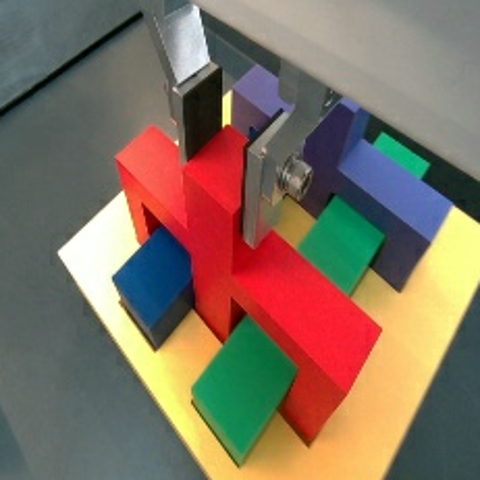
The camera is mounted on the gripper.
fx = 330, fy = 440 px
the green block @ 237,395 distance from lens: 166 millimetres
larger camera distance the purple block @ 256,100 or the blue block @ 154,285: The purple block
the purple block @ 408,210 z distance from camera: 192 millimetres
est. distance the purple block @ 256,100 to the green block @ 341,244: 103 millimetres
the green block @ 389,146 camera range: 235 millimetres
